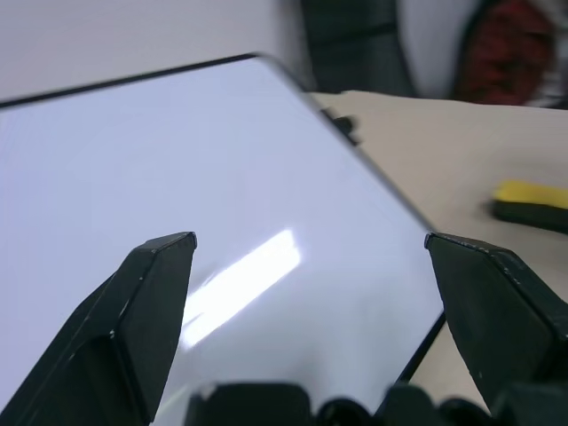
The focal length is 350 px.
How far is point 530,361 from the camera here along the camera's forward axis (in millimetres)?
64

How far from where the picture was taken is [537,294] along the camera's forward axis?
66 millimetres

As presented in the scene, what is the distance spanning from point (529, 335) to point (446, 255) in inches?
1.25

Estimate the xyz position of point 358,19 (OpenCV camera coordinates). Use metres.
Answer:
(0.184, -0.481, 0.850)

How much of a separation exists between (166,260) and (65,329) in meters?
0.025

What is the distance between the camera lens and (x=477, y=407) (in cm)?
5.5

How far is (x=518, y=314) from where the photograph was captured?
66 mm

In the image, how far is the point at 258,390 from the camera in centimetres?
5.7

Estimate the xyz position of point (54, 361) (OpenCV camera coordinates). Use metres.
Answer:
(-0.037, 0.024, 0.055)

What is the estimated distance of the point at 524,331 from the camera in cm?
6.5

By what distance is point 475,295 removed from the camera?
80 millimetres

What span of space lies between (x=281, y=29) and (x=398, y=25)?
0.959 ft

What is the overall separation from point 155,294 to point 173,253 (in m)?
0.014

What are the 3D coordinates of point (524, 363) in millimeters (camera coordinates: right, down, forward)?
(45, 28, 65)

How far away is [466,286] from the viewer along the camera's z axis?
3.29 inches

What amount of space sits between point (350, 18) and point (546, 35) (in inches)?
19.14

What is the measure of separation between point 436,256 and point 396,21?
93.2cm

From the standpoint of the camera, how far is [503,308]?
0.070 meters
